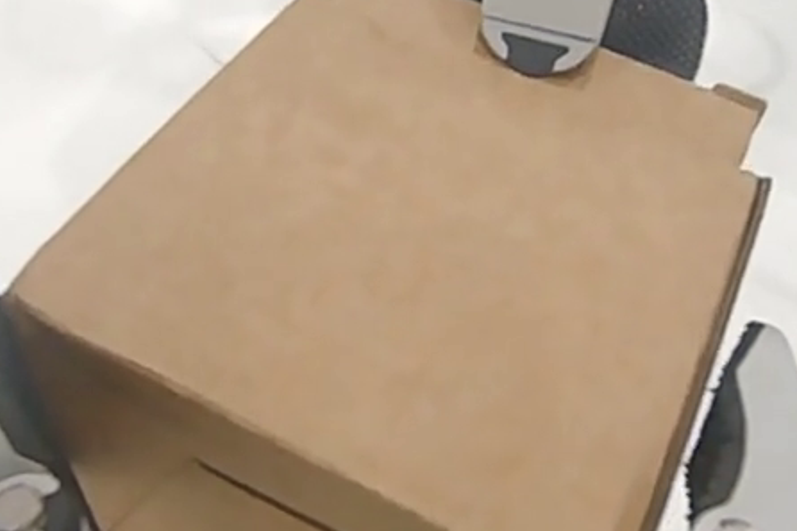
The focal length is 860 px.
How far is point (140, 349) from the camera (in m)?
0.098
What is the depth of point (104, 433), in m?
0.115
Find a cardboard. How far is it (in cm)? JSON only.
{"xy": [377, 345], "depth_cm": 10.4}
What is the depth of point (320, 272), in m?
0.110
